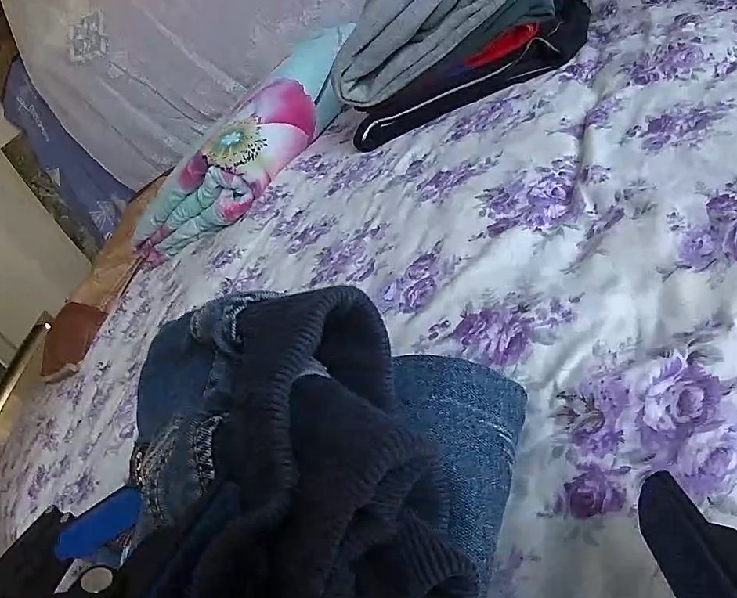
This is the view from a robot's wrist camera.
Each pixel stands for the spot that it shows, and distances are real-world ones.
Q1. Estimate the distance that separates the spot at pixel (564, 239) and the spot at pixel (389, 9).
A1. approximately 32.3cm

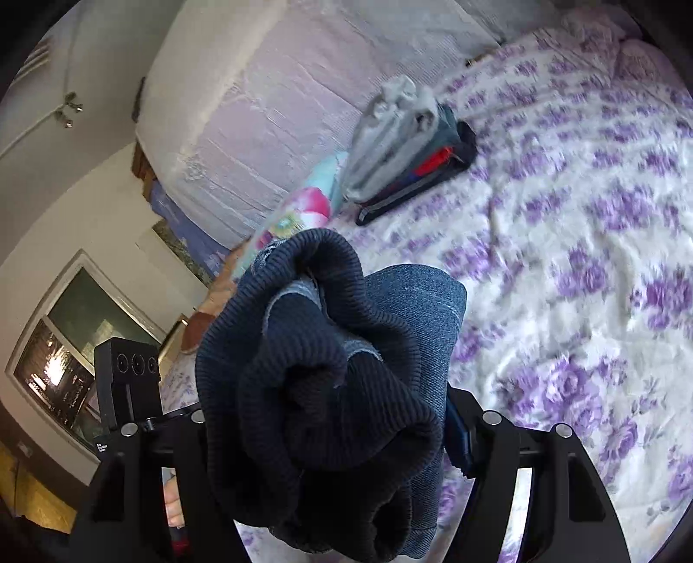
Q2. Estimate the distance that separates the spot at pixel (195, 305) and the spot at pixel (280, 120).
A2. approximately 152.2cm

